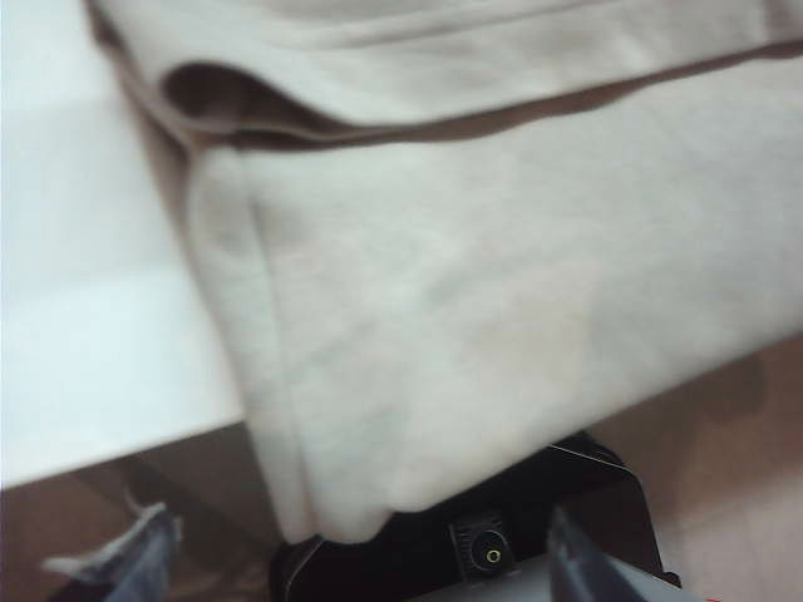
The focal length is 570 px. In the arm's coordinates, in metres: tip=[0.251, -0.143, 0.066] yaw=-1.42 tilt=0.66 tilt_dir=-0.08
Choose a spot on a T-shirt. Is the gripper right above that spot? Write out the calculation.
T-shirt: pixel (478, 287)
Going straight down, the gripper lands at: (343, 490)
Offset right in the picture ~ 0.032 m
Offset up in the picture ~ 0.049 m
Picture right, in the arm's axes = (cos(yaw), sin(yaw)) = (cos(-1.42), sin(-1.42)) = (0.150, -0.989)
Picture up, in the arm's axes = (-sin(yaw), cos(yaw)) = (0.989, 0.150)
Move = offset right * picture right + offset up * picture up = 0.032 * (0.150, -0.989) + 0.049 * (0.989, 0.150) = (0.053, -0.024) m
Goal = tip + move = (0.251, -0.143) + (0.053, -0.024) = (0.304, -0.167) m
Length of the move = sqrt(0.053**2 + (-0.024)**2) = 0.058 m
Lined up (within 0.02 m)? 0.058 >= 0.02, so no
